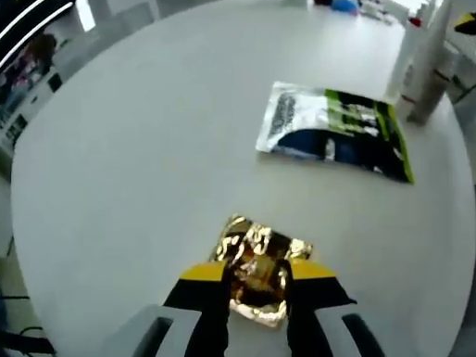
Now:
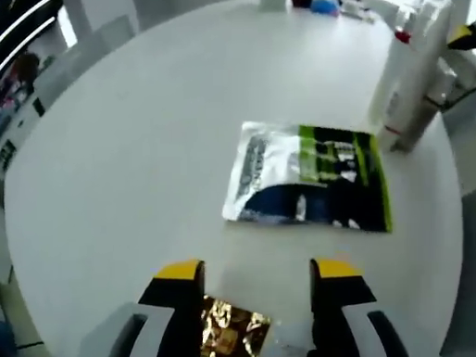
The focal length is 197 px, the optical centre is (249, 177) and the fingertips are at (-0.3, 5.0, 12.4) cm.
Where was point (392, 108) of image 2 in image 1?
[407, 79]
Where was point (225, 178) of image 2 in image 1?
[258, 121]
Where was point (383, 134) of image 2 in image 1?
[400, 105]
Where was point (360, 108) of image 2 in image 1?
[379, 86]
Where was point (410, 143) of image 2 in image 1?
[424, 116]
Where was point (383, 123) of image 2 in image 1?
[400, 93]
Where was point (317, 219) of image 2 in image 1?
[345, 161]
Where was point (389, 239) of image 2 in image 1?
[411, 191]
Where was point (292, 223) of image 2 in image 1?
[322, 161]
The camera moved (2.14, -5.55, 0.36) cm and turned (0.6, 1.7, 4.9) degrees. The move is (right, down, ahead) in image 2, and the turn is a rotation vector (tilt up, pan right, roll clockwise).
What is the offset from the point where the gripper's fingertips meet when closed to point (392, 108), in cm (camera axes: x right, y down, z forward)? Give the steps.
Match in image 1: (407, 79)
Lens distortion: too large to triangulate
Estimated depth ≈ 15.2 cm
Right of the camera ≈ 14.4 cm
Down from the camera ≈ -7.0 cm
From the fingertips = (right, down, depth) − fingertips = (14.4, -7.0, 15.2) − (-0.3, 5.0, 12.4) = (14.7, -12.0, 2.8) cm
Between the fingers? no
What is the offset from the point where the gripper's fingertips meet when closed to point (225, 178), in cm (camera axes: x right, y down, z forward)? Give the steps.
Match in image 1: (258, 121)
Lens distortion: small
With the camera's turn undone = (258, 121) rotated by (-0.6, -1.7, -4.9) degrees = (247, 123)
Parallax in y = 123 − 178 = -55 px
Pixels from centre = 123 − 177 = -54 px
Depth = (focal length × move down − pixels from centre × move ahead) ÷ parallax = (197 × (-5.55) − (-54) × 0.36) ÷ (-55) = (-1093.35 − (-19.44)) ÷ (-55) = -1073.91 ÷ (-55) = 19.5 cm
Right of the camera = (x − centre x) × depth ÷ focal length = (225 − 249) × 19.5 ÷ 197 = -2.4 cm
Down from the camera = (y − centre y) × depth ÷ focal length = (178 − 177) × 19.5 ÷ 197 = 0.1 cm
From the fingertips = (right, down, depth) − fingertips = (-2.4, 0.1, 19.5) − (-0.3, 5.0, 12.4) = (-2.1, -4.9, 7.1) cm
Between the fingers? no
